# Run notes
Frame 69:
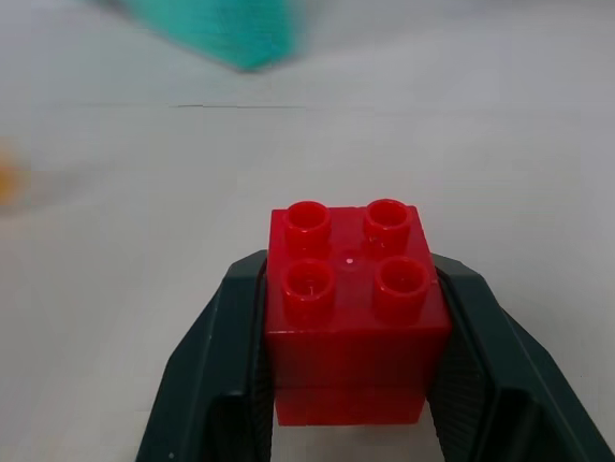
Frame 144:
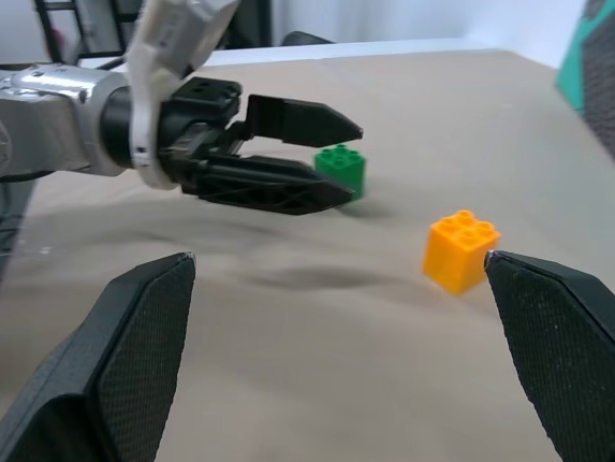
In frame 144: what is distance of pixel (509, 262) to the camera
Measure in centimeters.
9.2 centimetres.

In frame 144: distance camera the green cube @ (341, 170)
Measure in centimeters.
31.9 centimetres.

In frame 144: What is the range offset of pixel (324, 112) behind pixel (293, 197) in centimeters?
7.8 centimetres.

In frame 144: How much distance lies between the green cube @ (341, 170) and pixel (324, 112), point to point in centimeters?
5.8 centimetres.

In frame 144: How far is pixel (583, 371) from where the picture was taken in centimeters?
6.9 centimetres.

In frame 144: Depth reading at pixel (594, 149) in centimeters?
43.1 centimetres.

